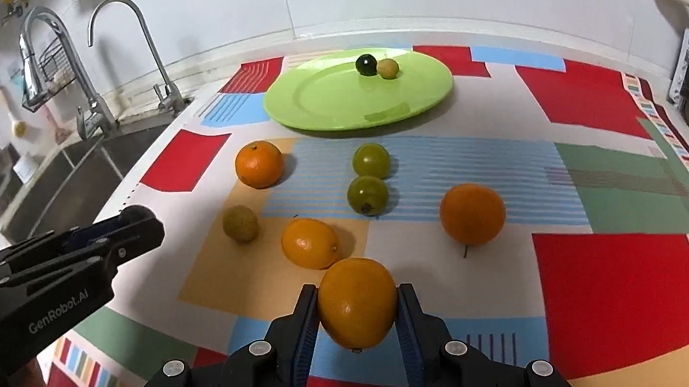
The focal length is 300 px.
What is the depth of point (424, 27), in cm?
37.0
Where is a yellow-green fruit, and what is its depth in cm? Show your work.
Position in the image: (239, 221)
Edges: (240, 205), (240, 242)
Apparent size = 242 − 205 = 37 px
True size ≈ 2.6 cm
Depth = focal length × true size ÷ apparent size = 300 × 2.6 ÷ 37 = 21.1 cm
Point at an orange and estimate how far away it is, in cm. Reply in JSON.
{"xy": [356, 290], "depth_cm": 10.3}
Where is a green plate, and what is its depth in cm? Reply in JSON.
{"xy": [324, 94], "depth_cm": 33.0}
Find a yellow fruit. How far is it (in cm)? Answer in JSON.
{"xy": [308, 241], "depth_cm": 16.6}
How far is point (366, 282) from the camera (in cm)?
10.5
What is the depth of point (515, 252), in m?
0.17
